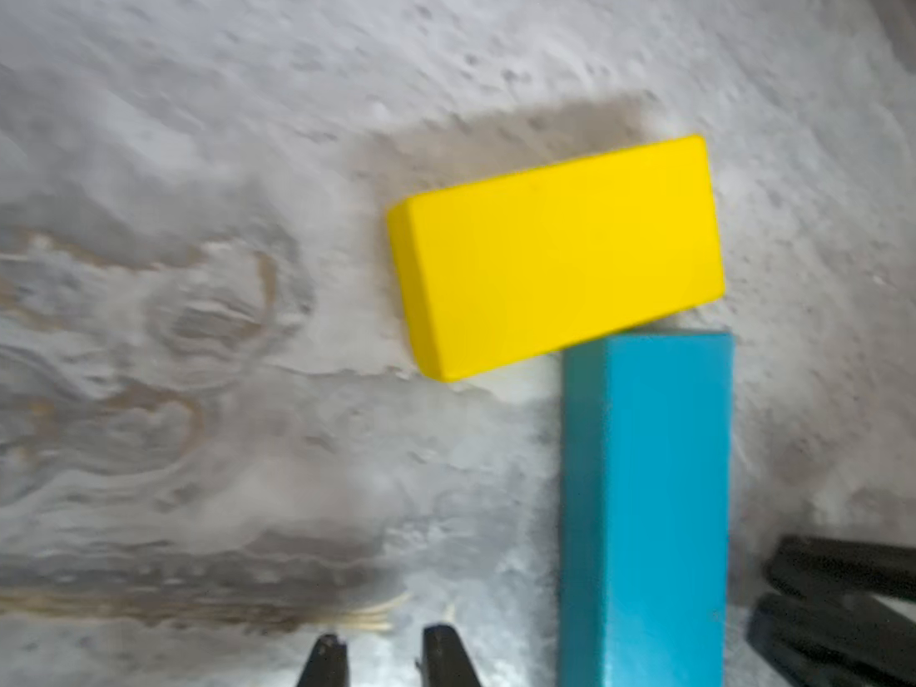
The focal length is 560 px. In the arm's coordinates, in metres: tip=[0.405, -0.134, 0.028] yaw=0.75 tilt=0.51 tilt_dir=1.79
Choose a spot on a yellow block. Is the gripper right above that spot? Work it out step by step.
Yellow block: pixel (558, 255)
Where the gripper would land: (368, 613)
Offset right in the image ≈ 0.030 m
Offset up in the image ≈ 0.063 m
Image right, in the arm's axes = (cos(yaw), sin(yaw)) = (cos(0.75), sin(0.75)) = (0.732, 0.682)
Image up, in the arm's axes = (-sin(yaw), cos(yaw)) = (-0.682, 0.732)
Move = offset right × image right + offset up × image up = 0.030 × (0.732, 0.682) + 0.063 × (-0.682, 0.732) = (-0.021, 0.067) m
Target = tip + move = (0.405, -0.134) + (-0.021, 0.067) = (0.384, -0.067) m
Distance to move = √((-0.021)² + 0.067²) = 0.070 m
Lined up (within 0.02 m)? 0.070 ≥ 0.02, so no
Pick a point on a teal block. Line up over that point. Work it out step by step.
Teal block: pixel (643, 560)
Where the gripper would land: (368, 613)
Offset right in the image ≈ 0.049 m
Offset up in the image ≈ 0.010 m
Image right, in the arm's axes = (cos(yaw), sin(yaw)) = (cos(0.75), sin(0.75)) = (0.732, 0.682)
Image up, in the arm's axes = (-sin(yaw), cos(yaw)) = (-0.682, 0.732)
Move = offset right × image right + offset up × image up = 0.049 × (0.732, 0.682) + 0.010 × (-0.682, 0.732) = (0.029, 0.041) m
Target = tip + move = (0.405, -0.134) + (0.029, 0.041) = (0.434, -0.093) m
Distance to move = √(0.029² + 0.041²) = 0.050 m
Already lined up (within 0.02 m)? 0.050 ≥ 0.02, so no
